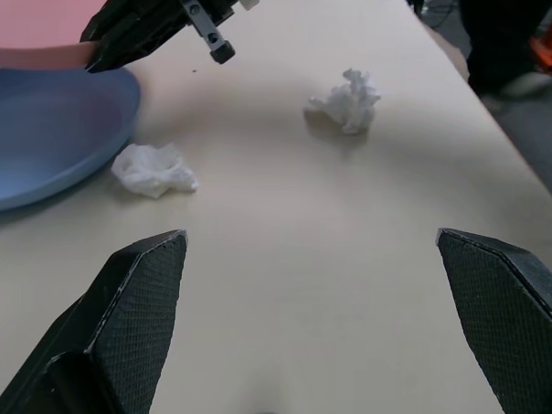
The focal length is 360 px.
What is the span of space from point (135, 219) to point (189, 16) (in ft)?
0.456

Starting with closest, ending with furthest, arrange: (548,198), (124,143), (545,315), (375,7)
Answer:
(545,315), (548,198), (124,143), (375,7)

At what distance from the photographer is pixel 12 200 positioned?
0.237m

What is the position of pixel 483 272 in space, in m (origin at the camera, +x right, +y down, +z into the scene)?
(0.046, 0.015, 0.079)

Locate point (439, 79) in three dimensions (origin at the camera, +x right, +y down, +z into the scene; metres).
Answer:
(0.151, -0.119, 0.332)

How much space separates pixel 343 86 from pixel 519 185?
14.8 cm

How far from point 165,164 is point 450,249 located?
215mm

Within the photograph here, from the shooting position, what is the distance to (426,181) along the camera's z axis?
0.804 ft

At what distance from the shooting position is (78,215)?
9.77 inches

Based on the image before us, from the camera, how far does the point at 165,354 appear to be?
0.082 meters

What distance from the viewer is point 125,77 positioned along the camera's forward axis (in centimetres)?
33.4

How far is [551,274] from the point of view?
0.225ft

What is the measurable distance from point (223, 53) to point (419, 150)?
0.159 metres

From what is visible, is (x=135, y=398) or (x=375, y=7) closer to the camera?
(x=135, y=398)

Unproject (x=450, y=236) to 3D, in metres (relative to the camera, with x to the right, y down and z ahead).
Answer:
(0.046, 0.008, 0.095)

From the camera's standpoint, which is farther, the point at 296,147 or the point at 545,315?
the point at 296,147

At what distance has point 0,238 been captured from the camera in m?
0.239

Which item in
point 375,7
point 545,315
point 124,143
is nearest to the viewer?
point 545,315

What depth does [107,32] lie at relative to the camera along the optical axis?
0.243 metres

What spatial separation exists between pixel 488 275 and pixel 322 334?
0.383ft

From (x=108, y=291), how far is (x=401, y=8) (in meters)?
0.495

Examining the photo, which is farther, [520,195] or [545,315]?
[520,195]

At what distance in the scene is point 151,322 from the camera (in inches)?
2.96
